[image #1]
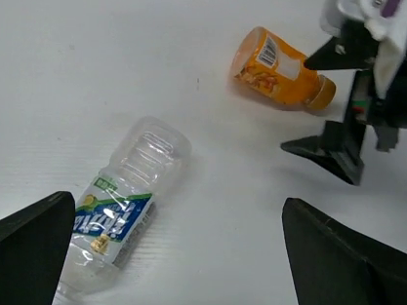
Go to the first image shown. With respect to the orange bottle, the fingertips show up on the left side of the frame.
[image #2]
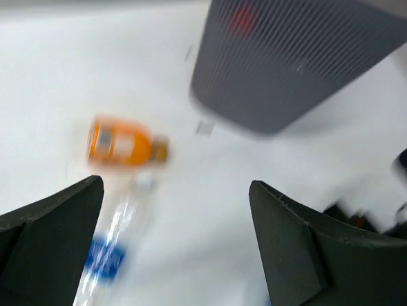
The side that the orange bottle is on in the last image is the left.
